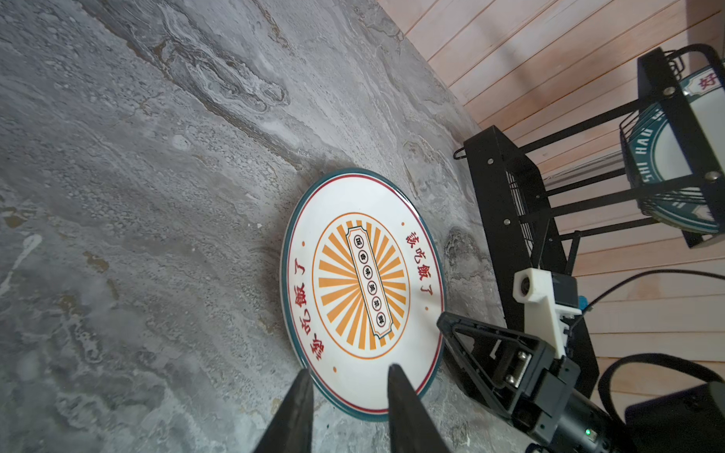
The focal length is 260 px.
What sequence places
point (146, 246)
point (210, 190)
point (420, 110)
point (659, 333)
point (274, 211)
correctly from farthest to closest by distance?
point (659, 333) > point (420, 110) > point (274, 211) > point (210, 190) > point (146, 246)

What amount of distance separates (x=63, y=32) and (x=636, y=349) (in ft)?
3.220

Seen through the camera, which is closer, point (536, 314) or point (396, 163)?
point (536, 314)

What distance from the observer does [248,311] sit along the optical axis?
0.170 meters

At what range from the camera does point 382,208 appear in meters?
0.278

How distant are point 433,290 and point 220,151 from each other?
245 mm

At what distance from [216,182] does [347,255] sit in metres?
0.117

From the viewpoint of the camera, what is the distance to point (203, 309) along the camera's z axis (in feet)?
0.501

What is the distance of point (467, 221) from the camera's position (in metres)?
0.444

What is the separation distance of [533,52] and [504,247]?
37.9 cm

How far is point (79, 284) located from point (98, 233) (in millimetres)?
25

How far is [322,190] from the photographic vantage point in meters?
0.218

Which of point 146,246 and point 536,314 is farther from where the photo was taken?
point 536,314

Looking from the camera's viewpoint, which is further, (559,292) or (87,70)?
(559,292)

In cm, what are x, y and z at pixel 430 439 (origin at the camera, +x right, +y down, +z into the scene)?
(1.6, 4.7, 6.2)

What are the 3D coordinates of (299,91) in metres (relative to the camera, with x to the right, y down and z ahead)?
(-0.062, -0.123, 0.256)

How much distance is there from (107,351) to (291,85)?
23.2 centimetres

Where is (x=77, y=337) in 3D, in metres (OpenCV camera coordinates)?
(-0.133, 0.048, 0.115)

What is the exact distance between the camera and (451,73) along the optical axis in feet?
1.813

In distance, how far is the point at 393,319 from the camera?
25.6 cm

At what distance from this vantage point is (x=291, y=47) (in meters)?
0.264

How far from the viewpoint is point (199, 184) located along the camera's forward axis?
0.169 metres

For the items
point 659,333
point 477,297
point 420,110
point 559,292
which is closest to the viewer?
point 559,292
